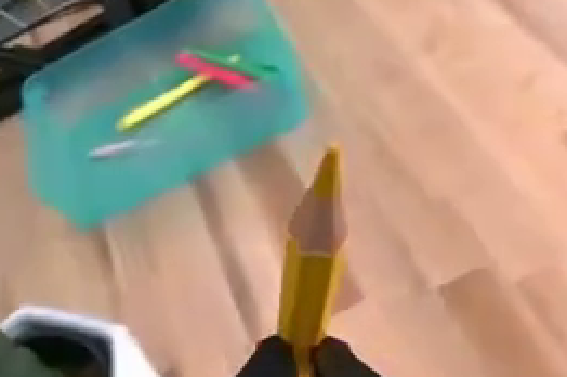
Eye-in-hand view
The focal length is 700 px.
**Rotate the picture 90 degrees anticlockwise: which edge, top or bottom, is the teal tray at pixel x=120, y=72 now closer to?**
Bottom.

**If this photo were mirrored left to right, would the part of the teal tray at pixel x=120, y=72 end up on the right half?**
Yes.

